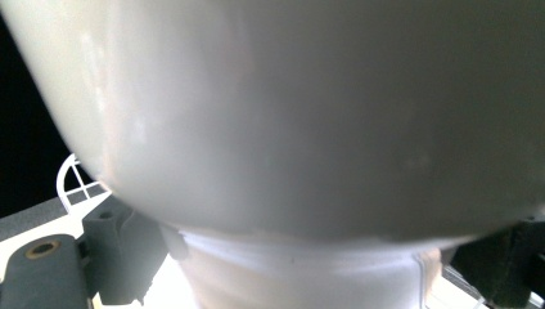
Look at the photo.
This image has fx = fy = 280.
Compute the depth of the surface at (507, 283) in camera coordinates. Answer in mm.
67 millimeters

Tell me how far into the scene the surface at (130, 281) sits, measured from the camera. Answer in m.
0.071 meters

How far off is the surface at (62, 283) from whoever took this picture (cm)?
5.5 centimeters

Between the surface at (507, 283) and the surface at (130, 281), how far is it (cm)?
9.3 centimeters

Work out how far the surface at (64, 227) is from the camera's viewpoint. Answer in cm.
48.4 centimeters

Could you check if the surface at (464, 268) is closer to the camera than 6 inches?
Yes

